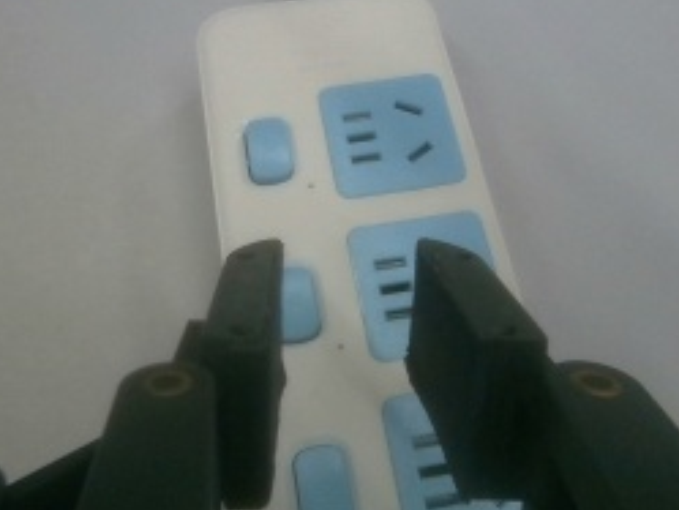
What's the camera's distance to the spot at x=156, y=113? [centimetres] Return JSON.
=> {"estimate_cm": 19.2}
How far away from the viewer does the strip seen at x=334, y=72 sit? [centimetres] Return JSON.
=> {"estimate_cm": 16.7}
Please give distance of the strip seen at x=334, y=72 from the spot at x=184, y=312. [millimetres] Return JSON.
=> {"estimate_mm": 81}
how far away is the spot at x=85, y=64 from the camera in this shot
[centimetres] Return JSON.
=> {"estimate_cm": 19.7}
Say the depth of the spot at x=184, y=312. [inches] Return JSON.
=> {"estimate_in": 6.7}
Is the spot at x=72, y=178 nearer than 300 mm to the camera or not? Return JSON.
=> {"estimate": true}
